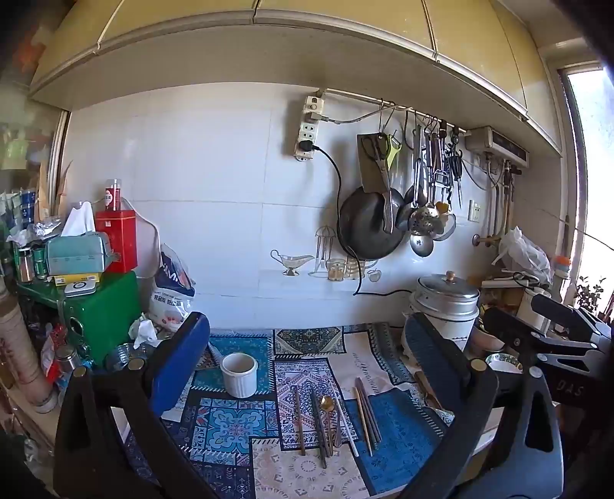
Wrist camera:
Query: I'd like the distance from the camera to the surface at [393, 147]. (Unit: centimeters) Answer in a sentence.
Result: Measured from the camera, the surface at [393, 147] is 61.9 centimeters away.
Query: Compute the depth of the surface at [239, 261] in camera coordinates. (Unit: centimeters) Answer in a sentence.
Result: The range from the camera to the surface at [239, 261] is 69.9 centimeters.
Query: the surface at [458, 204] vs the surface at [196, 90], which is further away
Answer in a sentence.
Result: Between the surface at [196, 90] and the surface at [458, 204], the one that lies farther from the camera is the surface at [458, 204].
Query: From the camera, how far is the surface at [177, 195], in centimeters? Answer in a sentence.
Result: The distance between the lens and the surface at [177, 195] is 62.8 centimeters.
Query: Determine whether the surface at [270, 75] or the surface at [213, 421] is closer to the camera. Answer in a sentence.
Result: Of the two, the surface at [270, 75] and the surface at [213, 421], the one nearest the camera is the surface at [213, 421].
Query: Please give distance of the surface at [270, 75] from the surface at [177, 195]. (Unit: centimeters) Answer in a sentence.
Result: Measured point to point, the surface at [270, 75] and the surface at [177, 195] are 45.2 centimeters apart.
